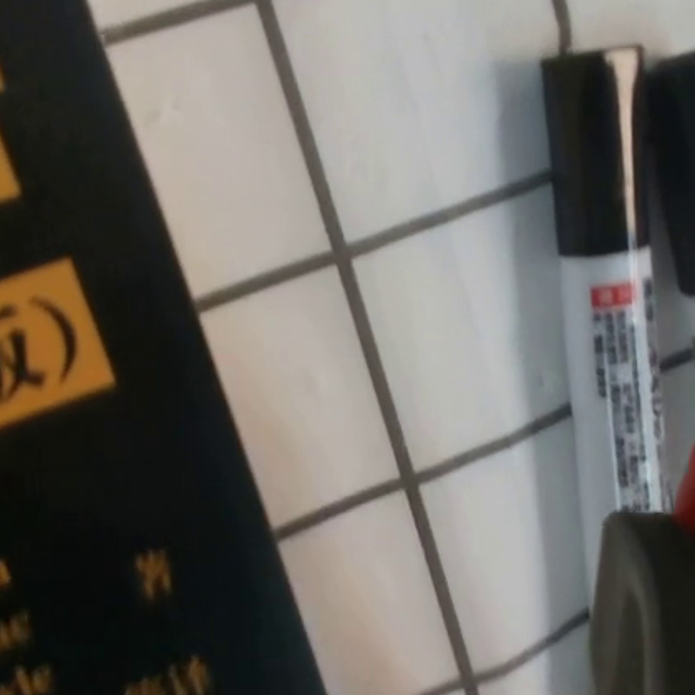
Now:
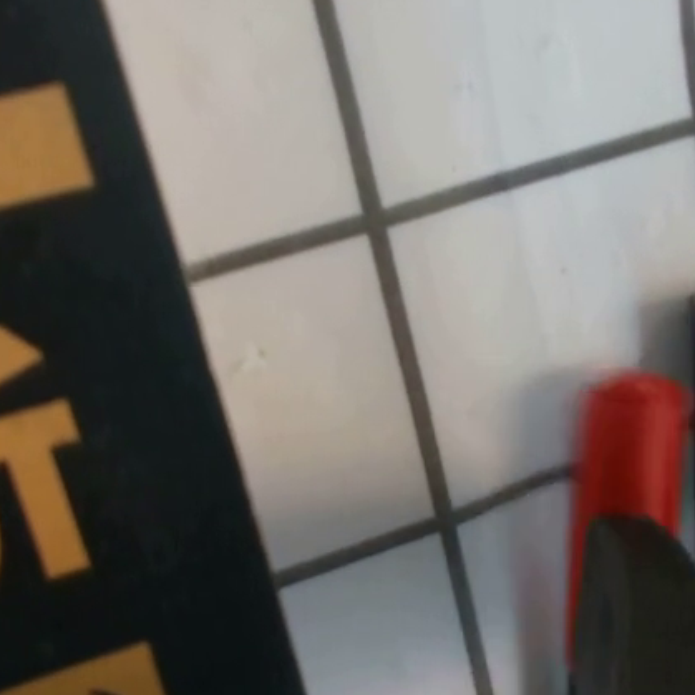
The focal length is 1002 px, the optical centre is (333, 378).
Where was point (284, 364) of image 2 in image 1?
[193, 115]
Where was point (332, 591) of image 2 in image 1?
[248, 310]
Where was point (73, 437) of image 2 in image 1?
[0, 86]
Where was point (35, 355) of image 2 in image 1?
out of view
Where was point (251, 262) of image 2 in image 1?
[158, 27]
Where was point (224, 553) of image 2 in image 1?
[124, 190]
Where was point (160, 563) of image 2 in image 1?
[74, 195]
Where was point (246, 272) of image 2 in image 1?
[154, 35]
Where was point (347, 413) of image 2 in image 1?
[250, 160]
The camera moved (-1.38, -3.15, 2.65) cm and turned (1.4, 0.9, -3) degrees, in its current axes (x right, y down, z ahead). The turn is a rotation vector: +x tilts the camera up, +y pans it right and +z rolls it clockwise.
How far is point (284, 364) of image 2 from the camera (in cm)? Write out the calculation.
In image 1: (193, 115)
Lens distortion: small
Without the rotation = (193, 115) rotated by (-1.4, -0.9, 3) degrees = (191, 133)
Shift in y = 133 - 364 = -231 px
Pixels from centre = 133 - 378 = -245 px
Depth = (focal length * move down - pixels from centre * move ahead) / shift = (1002 * (-3.15) - (-245) * 2.65) / (-231) = (-3156.3 - (-649.25)) / (-231) = -2507.05 / (-231) = 10.9 cm
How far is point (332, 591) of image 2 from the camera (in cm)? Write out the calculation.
In image 1: (248, 310)
Lens distortion: small
Without the rotation = (248, 310) rotated by (-1.4, -0.9, 3) degrees = (235, 330)
Shift in y = 330 - 591 = -261 px
Pixels from centre = 330 - 378 = -48 px
Depth = (focal length * move down - pixels from centre * move ahead) / shift = (1002 * (-3.15) - (-48) * 2.65) / (-261) = (-3156.3 - (-127.2)) / (-261) = -3029.1 / (-261) = 11.6 cm
